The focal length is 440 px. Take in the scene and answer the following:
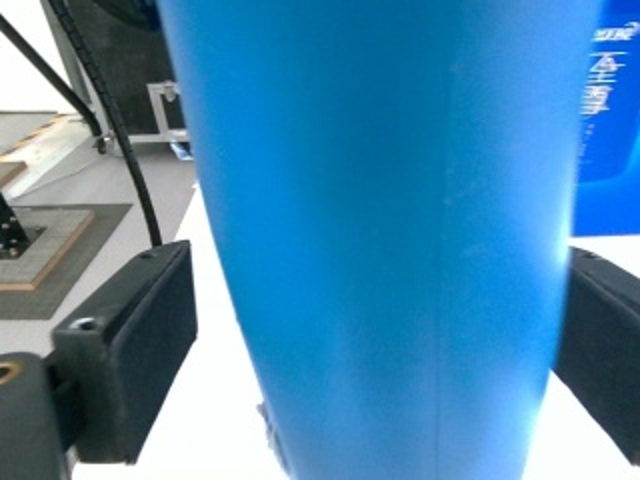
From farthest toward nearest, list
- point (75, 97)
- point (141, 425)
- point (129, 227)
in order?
point (75, 97) → point (129, 227) → point (141, 425)

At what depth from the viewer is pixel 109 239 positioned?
149.6 cm

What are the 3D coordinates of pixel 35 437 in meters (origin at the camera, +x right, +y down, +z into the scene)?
(-0.033, 0.023, 0.050)

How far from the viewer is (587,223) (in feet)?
0.951

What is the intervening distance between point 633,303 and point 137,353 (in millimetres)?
82

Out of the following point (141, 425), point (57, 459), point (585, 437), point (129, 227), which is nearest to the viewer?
point (57, 459)

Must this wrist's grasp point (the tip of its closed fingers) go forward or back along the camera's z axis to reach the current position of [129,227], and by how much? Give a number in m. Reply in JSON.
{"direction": "forward", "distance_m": 1.441}

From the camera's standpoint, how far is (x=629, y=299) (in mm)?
73

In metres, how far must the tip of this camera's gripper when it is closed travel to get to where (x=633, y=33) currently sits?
0.215

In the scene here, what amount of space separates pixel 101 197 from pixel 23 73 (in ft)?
4.361

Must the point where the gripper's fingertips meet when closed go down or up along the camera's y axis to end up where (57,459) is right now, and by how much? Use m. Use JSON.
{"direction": "down", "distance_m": 0.018}

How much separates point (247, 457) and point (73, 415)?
0.138 metres

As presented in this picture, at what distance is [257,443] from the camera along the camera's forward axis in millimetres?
189

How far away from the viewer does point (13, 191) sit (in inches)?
71.10

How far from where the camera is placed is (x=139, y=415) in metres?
0.072

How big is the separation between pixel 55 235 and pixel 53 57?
4.151 ft

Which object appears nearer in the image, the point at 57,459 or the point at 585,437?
the point at 57,459

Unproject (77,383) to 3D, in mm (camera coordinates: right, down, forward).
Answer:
(-36, 21, 64)

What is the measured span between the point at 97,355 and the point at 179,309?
26 millimetres

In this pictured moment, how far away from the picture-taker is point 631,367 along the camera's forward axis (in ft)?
0.232

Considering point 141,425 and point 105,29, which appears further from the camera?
point 105,29

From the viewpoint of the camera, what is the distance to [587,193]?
0.904 ft

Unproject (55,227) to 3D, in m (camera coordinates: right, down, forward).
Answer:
(-0.936, -0.046, 1.527)

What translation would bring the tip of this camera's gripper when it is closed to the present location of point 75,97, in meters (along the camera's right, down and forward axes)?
(-1.127, -0.660, 1.858)

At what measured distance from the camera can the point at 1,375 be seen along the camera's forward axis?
0.061 meters

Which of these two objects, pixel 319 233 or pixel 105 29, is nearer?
pixel 319 233

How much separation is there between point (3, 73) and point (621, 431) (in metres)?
3.165
